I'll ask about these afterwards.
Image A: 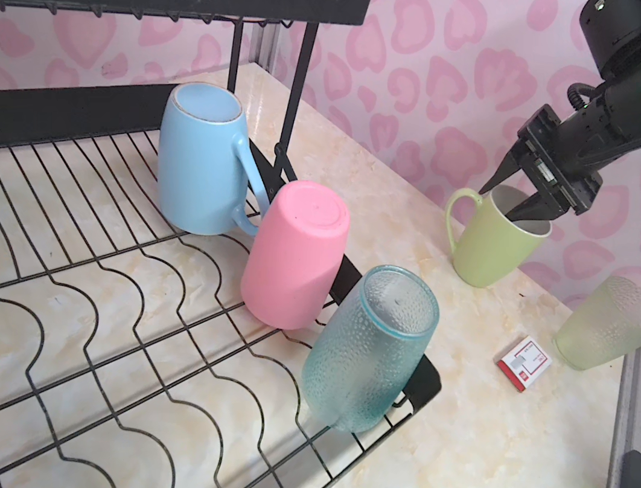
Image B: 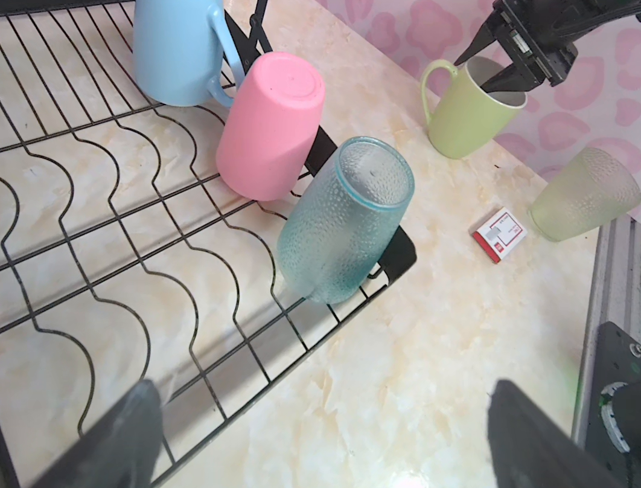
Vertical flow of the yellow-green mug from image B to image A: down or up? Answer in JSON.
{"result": "down"}
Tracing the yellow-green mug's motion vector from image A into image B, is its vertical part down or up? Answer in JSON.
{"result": "up"}
